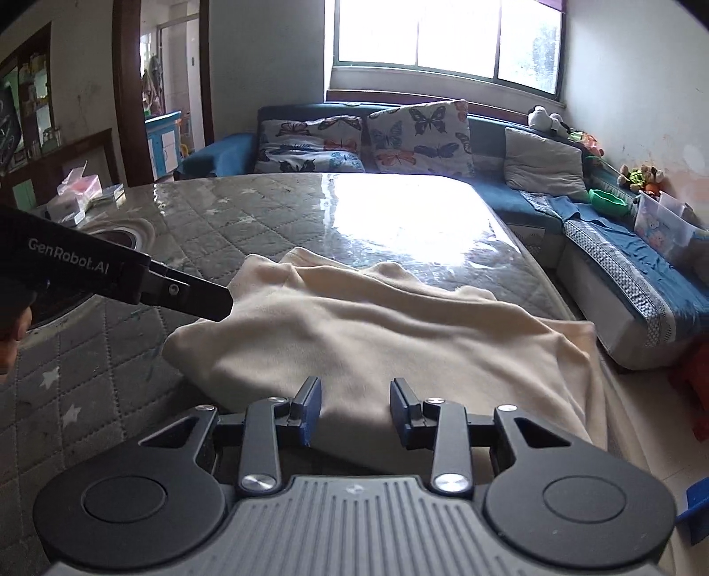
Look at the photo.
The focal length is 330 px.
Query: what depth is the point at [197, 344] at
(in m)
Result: That's 0.18 m.
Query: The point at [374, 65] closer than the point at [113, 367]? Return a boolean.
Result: False
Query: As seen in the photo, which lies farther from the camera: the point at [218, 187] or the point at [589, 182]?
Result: I think the point at [589, 182].
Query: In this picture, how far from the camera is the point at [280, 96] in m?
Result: Looks like 1.78 m.
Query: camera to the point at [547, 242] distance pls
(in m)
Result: Approximately 1.45 m.
